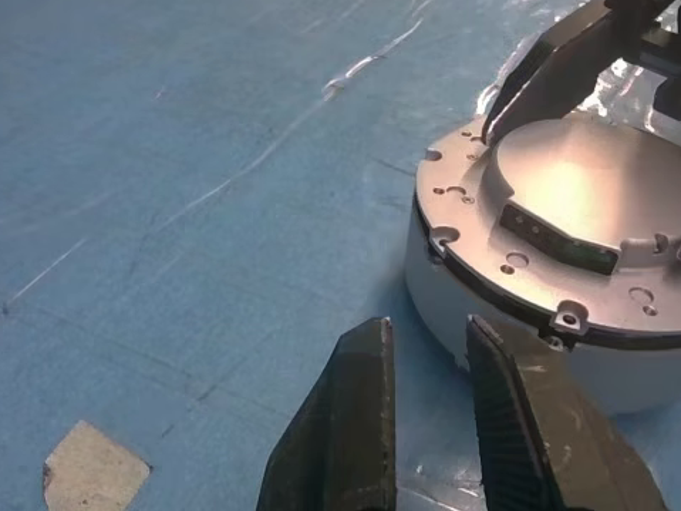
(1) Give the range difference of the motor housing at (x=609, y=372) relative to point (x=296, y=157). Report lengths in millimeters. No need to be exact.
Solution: -100
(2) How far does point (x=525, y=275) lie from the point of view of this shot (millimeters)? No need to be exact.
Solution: 124
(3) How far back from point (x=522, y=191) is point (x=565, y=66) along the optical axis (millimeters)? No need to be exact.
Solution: 27
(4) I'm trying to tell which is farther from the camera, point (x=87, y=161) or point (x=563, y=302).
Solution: point (x=87, y=161)
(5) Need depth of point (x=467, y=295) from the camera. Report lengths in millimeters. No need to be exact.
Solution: 130
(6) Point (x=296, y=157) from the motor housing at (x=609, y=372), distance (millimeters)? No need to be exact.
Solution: 142
